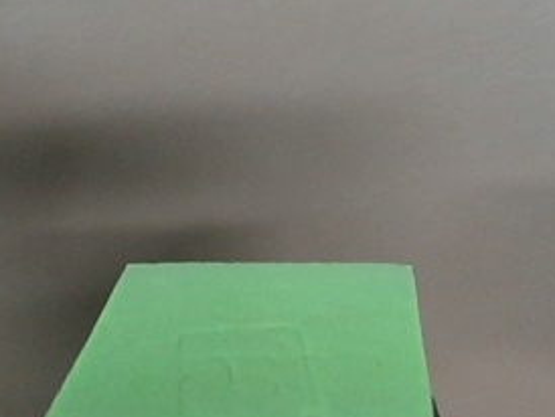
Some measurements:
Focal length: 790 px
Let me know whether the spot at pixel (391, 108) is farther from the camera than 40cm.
no
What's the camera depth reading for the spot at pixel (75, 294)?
about 32.3cm
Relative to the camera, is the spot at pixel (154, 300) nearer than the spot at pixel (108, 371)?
no
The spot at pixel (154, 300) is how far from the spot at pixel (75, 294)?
about 18.2cm
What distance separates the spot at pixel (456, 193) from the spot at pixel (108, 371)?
about 18.9cm
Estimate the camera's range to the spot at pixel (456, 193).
about 29.0cm
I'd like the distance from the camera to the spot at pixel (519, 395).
about 30.6cm
